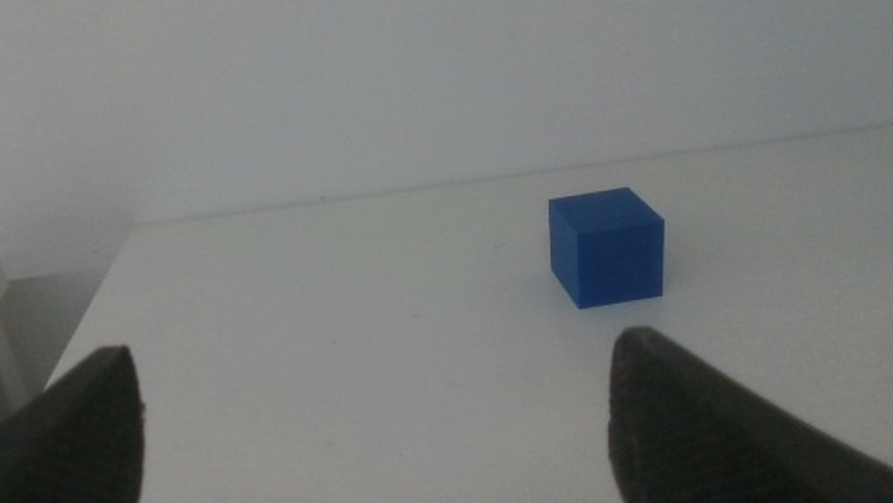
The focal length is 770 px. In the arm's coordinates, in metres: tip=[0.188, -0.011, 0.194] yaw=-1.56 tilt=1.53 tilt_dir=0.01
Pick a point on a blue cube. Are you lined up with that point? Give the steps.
Blue cube: at (605, 249)
Going straight down, the gripper lands: below the image
Error right in the image: about 0.119 m
Error up in the image: about 0.281 m
Image right, in the arm's axes = (cos(yaw), sin(yaw)) = (cos(-1.56), sin(-1.56)) = (0.011, -1.000)
Image up, in the arm's axes = (-sin(yaw), cos(yaw)) = (1.000, 0.011)
Move = error right * image right + error up * image up = 0.119 * (0.011, -1.000) + 0.281 * (1.000, 0.011) = (0.282, -0.116) m
New position = tip + move = (0.188, -0.011) + (0.282, -0.116) = (0.470, -0.127) m
Distance to move = sqrt(0.282^2 + (-0.116)^2) = 0.305 m
Lined up (within 0.02 m)? 0.305 >= 0.02, so no
